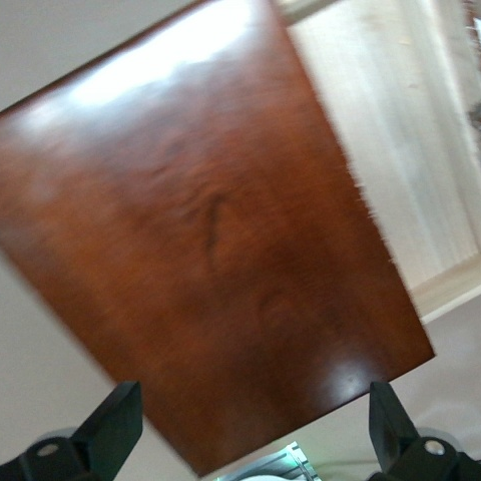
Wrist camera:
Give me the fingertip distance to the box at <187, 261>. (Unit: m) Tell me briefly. roughly 0.154 m
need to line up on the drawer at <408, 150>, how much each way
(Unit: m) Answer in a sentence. Slide 0.138 m right and 0.136 m up.
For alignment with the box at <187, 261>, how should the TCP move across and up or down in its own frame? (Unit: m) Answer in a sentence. To line the gripper up with the box at <187, 261> in its own frame, it should move 0.061 m left and 0.038 m up.
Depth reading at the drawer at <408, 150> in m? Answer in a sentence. The camera is 0.389 m from the drawer at <408, 150>.
